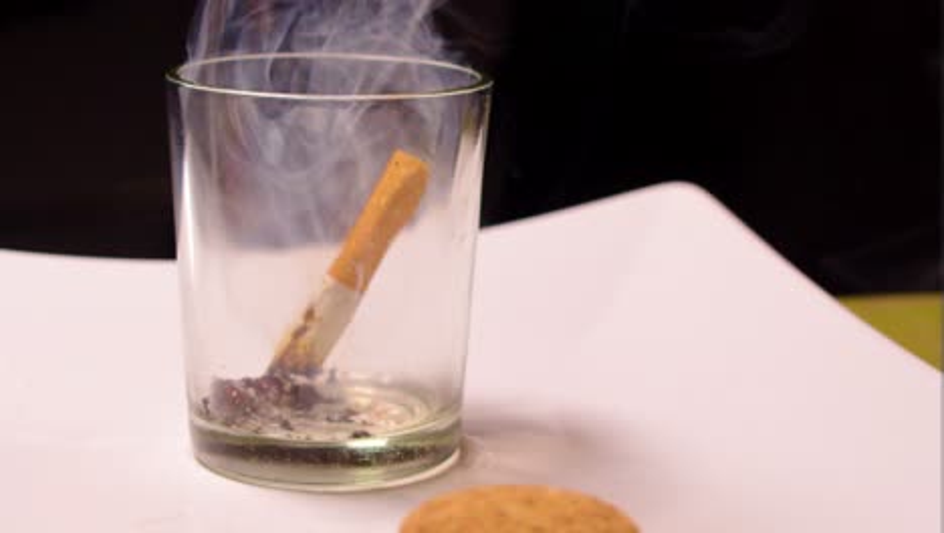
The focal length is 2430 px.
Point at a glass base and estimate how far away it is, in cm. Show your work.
Location: (331, 441)
Edges: (194, 447), (460, 435)
Size in pixels = sqrt((460 - 194)^2 + (447 - 435)^2) = 266 px
Actual size: about 5.5 cm
Distance = focal length * actual size / size in pixels = 2430 * 5.5 / 266 = 50.2 cm
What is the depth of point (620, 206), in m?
0.650
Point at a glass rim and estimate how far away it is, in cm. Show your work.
Location: (339, 97)
Edges: (166, 73), (489, 81)
Size in pixels = sqrt((489 - 166)^2 + (81 - 73)^2) = 323 px
Actual size: about 6.7 cm
Distance = focal length * actual size / size in pixels = 2430 * 6.7 / 323 = 50.4 cm
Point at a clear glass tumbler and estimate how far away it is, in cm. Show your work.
Location: (325, 263)
Edges: (325, 53), (325, 489)
Size in pixels = 489 - 53 = 436 px
Actual size: about 9.0 cm
Distance = focal length * actual size / size in pixels = 2430 * 9.0 / 436 = 50.2 cm
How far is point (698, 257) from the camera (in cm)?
62.3
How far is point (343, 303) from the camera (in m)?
0.501
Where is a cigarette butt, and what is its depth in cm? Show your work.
Location: (354, 267)
Edges: (289, 372), (416, 158)
Size in pixels = sqrt((416 - 289)^2 + (372 - 158)^2) = 249 px
Actual size: about 5.1 cm
Distance = focal length * actual size / size in pixels = 2430 * 5.1 / 249 = 49.8 cm
